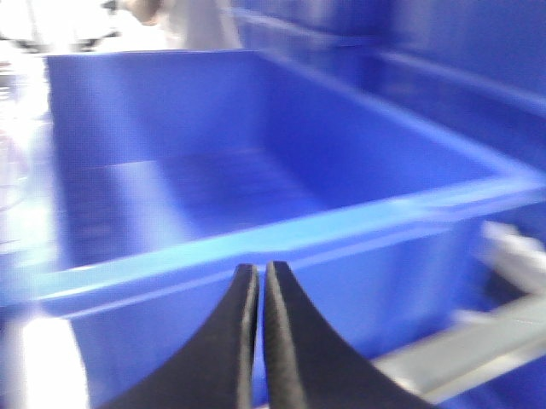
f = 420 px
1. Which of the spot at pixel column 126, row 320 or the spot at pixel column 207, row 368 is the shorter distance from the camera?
The spot at pixel column 207, row 368 is closer to the camera.
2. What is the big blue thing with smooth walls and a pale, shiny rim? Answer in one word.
Bin
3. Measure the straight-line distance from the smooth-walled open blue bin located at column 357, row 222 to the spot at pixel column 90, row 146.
~19.0 inches
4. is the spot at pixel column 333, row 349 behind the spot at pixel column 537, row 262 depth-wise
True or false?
False.
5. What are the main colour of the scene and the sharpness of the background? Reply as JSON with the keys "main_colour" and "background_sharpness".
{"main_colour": "blue", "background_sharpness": "blurry"}
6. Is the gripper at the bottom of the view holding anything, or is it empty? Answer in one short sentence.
The gripper looks empty, with its dark fingertips close together.
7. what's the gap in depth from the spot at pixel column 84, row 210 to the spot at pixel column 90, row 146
The spot at pixel column 90, row 146 sits 3.6 inches further back.
